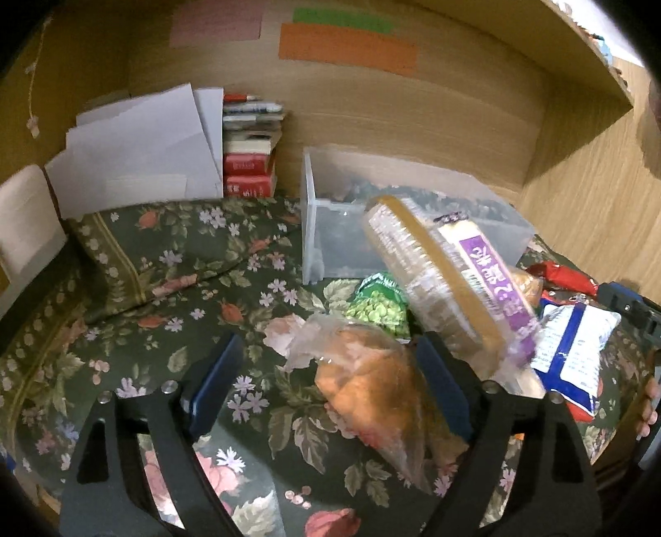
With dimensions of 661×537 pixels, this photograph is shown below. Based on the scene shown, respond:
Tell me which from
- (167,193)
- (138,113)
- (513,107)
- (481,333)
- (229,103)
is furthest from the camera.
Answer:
(513,107)

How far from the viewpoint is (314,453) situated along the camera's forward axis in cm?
10.0

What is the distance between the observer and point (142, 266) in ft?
0.654

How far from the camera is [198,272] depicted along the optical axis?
0.658ft

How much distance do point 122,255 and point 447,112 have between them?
0.492 meters

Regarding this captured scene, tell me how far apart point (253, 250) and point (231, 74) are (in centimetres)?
27.4

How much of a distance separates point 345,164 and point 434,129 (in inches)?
7.51

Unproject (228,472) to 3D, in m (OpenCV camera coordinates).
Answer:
(-0.050, 0.100, 0.085)

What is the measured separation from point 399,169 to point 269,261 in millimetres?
219

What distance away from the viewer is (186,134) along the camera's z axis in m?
0.212

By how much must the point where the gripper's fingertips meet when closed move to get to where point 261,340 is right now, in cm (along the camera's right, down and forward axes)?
(-4.6, 1.4, 2.9)

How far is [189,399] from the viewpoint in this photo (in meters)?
0.061

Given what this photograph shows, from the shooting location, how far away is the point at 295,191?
15.13 inches

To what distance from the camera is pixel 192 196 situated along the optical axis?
25.7 cm

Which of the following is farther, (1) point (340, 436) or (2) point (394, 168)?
(2) point (394, 168)

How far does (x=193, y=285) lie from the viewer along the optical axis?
0.622ft

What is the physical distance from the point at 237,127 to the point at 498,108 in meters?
0.439

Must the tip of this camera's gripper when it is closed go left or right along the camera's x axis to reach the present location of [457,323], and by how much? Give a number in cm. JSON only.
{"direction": "right", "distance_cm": 5.3}

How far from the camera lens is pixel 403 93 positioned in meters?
0.315

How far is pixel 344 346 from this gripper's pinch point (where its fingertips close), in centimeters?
3.1

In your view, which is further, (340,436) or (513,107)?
(513,107)

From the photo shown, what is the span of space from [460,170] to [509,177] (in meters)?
0.134

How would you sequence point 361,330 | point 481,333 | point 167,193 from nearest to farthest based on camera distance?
point 481,333, point 361,330, point 167,193

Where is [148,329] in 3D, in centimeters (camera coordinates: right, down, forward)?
(-12.5, 4.3, 13.6)

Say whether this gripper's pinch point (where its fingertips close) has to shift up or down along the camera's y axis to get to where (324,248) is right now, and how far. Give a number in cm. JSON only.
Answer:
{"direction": "up", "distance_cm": 4.9}

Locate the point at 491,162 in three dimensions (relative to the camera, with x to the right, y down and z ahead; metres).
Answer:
(0.314, -0.205, 0.394)

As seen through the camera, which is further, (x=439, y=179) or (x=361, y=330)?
(x=439, y=179)
